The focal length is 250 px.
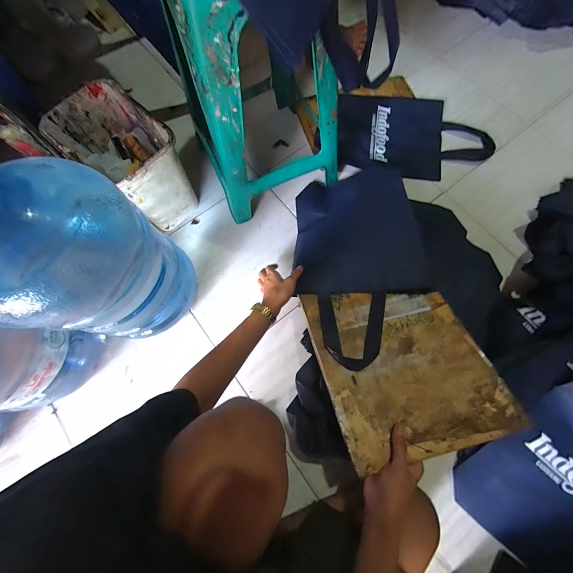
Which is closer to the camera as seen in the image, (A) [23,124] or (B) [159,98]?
(A) [23,124]

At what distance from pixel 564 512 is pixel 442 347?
1.391 ft

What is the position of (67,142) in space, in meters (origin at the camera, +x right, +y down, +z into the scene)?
(-0.531, -0.350, 0.603)

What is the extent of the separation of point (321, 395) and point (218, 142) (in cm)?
56.6

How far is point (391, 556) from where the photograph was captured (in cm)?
33.5

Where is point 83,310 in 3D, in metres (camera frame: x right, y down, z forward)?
(-0.316, 0.038, 0.387)

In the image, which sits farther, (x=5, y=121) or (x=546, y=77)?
(x=546, y=77)

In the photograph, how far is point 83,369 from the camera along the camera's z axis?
594 millimetres

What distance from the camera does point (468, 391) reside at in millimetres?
418

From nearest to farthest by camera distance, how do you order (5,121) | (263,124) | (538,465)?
(5,121) < (538,465) < (263,124)

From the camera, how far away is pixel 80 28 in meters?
0.952

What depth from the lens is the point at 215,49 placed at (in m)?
0.374

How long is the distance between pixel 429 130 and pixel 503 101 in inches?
11.28

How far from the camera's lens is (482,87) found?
85.7 centimetres

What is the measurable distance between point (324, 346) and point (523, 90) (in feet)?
3.706

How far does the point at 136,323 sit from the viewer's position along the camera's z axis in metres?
0.507

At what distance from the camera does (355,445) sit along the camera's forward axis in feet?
1.315

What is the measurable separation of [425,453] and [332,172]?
68.4 cm

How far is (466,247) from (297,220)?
45.0cm

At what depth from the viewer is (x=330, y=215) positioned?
0.700 metres

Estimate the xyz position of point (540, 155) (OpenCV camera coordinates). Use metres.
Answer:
(0.799, -0.413, 0.782)

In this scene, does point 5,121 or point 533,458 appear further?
point 533,458

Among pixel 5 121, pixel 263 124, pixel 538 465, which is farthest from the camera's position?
pixel 263 124
